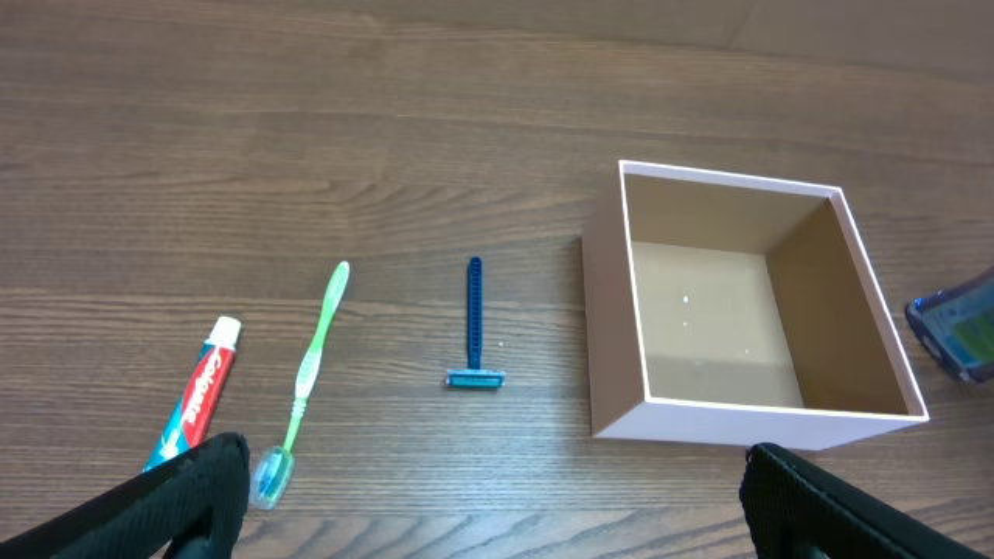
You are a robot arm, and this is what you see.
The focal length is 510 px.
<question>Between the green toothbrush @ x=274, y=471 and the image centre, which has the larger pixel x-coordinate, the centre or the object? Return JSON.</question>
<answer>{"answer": "the centre"}</answer>
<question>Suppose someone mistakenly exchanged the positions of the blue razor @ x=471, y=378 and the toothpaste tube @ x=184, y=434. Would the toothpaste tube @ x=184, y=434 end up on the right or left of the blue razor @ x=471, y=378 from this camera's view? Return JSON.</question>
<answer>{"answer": "right"}</answer>
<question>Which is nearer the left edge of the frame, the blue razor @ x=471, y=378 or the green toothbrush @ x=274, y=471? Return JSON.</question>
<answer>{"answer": "the green toothbrush"}</answer>
